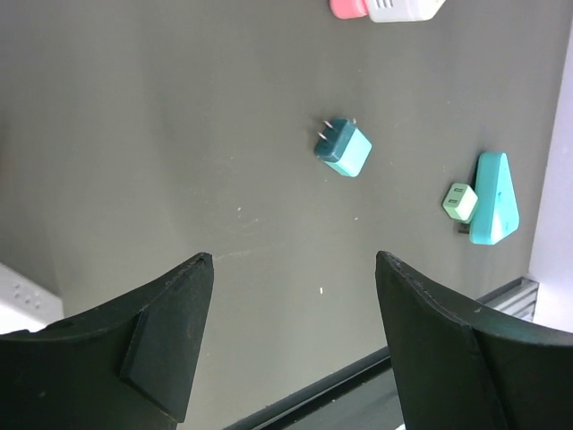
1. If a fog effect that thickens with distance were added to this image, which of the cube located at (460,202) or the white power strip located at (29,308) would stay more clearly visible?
The white power strip
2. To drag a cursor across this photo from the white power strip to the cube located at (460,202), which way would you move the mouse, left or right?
Right
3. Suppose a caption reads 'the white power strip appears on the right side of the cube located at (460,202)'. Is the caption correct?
No
